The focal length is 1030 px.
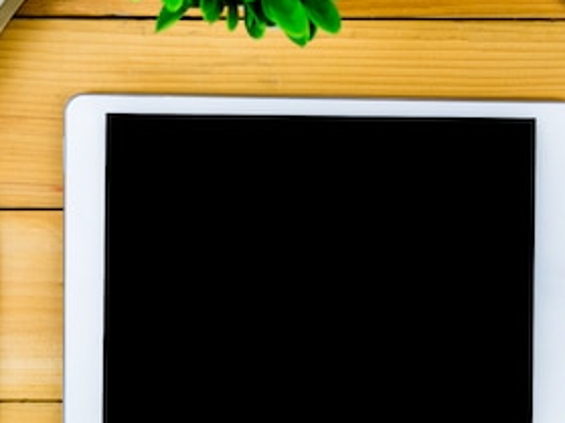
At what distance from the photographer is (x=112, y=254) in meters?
0.70

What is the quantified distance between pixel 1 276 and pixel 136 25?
0.20m

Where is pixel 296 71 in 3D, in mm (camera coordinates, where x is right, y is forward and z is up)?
(10, 720, 98)

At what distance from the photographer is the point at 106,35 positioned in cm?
74

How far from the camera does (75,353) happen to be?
0.73 meters

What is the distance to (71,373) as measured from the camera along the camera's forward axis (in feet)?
2.39

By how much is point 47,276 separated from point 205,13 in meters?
0.27

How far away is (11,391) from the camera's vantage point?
757 millimetres

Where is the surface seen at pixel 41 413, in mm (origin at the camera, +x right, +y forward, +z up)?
(-170, 755, -144)

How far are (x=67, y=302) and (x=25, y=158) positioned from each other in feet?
0.36

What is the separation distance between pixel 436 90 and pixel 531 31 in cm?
8

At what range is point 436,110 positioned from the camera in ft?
2.27

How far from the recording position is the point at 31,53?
75 cm

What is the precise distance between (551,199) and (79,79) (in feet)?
1.11

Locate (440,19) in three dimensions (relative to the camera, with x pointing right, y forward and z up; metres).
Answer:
(0.11, 0.71, 0.13)

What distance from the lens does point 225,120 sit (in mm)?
695

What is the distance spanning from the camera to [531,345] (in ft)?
2.18
